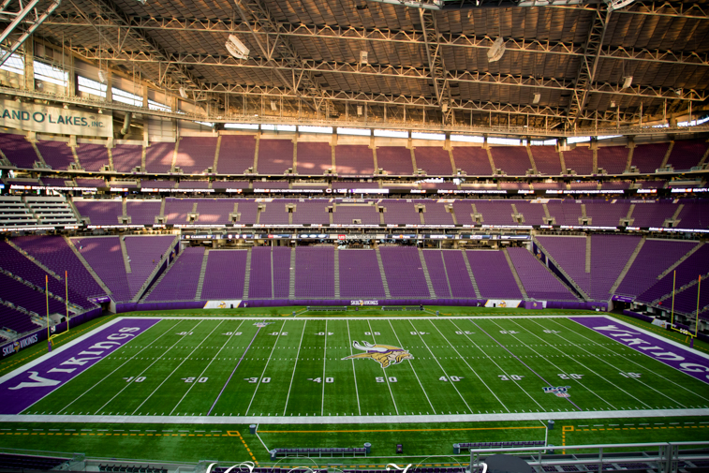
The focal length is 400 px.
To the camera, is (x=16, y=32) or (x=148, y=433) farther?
(x=16, y=32)

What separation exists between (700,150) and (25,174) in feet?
193

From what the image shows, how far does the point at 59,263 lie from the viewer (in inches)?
1134

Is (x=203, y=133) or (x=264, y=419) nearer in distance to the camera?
(x=264, y=419)

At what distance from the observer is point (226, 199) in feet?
129

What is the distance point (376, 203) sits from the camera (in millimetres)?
40852

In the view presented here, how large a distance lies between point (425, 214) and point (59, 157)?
3385 centimetres

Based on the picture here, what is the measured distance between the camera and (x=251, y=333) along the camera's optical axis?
24018 millimetres

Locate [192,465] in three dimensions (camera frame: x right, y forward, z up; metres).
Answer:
(-3.84, 9.24, -5.44)

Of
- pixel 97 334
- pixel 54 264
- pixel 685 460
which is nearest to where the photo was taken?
pixel 685 460

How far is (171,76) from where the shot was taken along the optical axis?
34727mm

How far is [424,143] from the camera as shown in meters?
45.3

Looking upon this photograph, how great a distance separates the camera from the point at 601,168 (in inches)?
1611

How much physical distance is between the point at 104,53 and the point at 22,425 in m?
29.8

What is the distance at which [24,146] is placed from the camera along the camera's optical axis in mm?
33325

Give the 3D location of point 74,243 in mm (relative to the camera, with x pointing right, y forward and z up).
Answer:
(-22578, 31740, -620)

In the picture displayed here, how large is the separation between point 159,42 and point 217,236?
1655 cm

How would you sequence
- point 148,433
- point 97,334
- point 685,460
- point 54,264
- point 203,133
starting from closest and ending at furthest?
point 685,460, point 148,433, point 97,334, point 54,264, point 203,133

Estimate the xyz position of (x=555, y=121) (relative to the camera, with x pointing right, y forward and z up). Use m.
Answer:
(20.57, 41.34, 11.75)

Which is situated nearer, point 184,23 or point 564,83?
point 184,23

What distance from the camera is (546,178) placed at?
42417 mm

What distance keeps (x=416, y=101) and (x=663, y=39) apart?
59.5ft

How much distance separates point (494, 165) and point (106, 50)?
36.8 meters
